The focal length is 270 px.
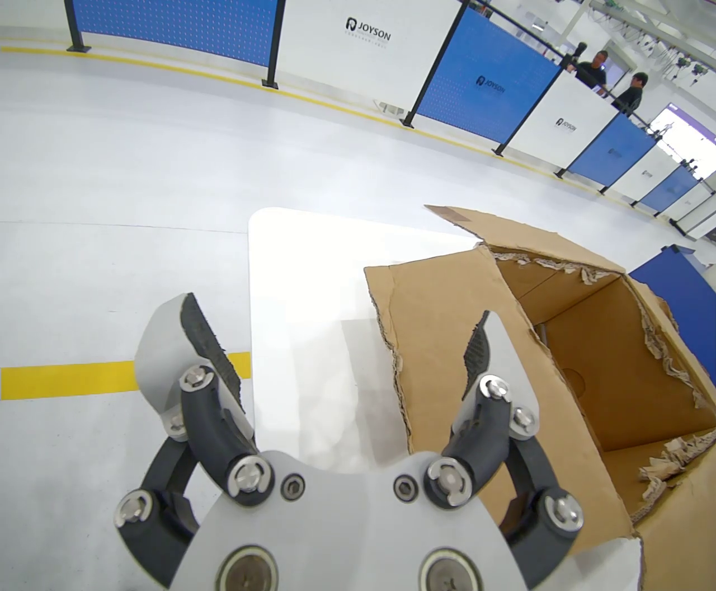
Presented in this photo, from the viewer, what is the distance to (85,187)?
1.075 m

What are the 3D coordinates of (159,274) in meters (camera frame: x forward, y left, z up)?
(0.981, 0.706, 0.101)

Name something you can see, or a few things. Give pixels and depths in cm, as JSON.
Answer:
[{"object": "barrier panels", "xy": [493, 83], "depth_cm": 260.6}]

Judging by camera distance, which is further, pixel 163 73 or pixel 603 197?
pixel 603 197

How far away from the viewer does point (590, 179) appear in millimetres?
4248

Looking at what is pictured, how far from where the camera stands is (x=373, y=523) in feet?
0.171

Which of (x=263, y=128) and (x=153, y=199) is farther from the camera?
(x=263, y=128)

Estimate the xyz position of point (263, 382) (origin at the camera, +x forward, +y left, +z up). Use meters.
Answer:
(0.265, 0.083, -0.081)

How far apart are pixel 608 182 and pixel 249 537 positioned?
21.869 ft

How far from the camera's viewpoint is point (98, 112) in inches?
52.97

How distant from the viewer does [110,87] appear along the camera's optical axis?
150.5 centimetres

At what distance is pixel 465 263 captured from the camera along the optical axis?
239mm

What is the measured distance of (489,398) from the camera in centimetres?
7.9

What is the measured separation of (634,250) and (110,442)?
530.1cm

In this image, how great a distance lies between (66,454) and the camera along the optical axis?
62.1cm

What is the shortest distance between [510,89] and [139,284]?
3.779 m

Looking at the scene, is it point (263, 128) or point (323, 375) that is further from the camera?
point (263, 128)

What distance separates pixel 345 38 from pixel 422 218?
1651 millimetres
